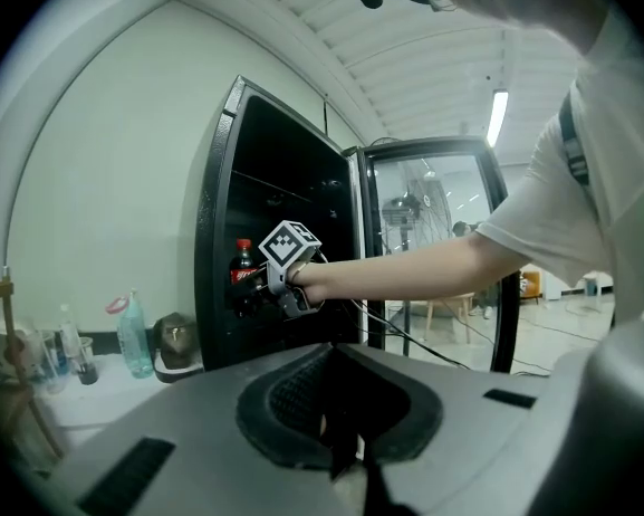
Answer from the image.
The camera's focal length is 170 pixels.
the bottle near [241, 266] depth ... 31.8 centimeters
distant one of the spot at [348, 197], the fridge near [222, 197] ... The spot at [348, 197]
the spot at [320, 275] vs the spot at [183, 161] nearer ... The spot at [320, 275]
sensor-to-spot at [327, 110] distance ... 148.9 centimeters
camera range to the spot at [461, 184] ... 34.7 centimeters
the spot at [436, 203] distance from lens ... 38.3 centimeters
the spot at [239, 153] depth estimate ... 35.1 centimeters
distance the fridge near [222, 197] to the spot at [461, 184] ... 53.3 centimeters
